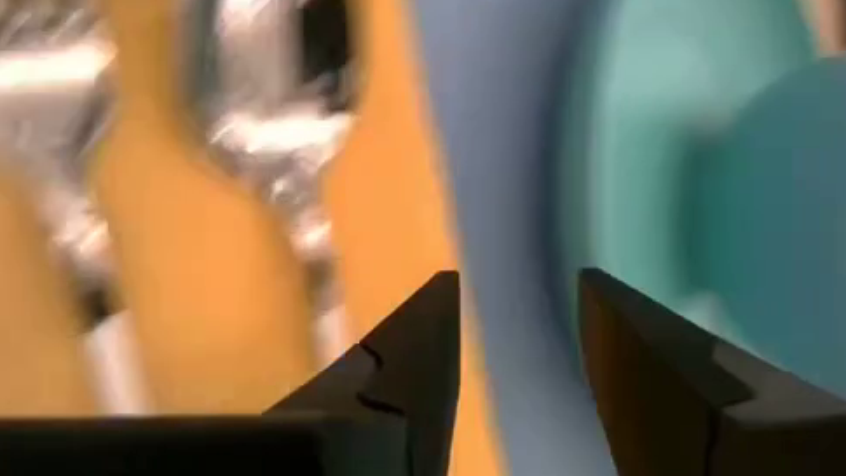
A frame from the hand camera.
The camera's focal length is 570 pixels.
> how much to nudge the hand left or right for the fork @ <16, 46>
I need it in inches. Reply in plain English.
Approximately 3.5 in to the left.
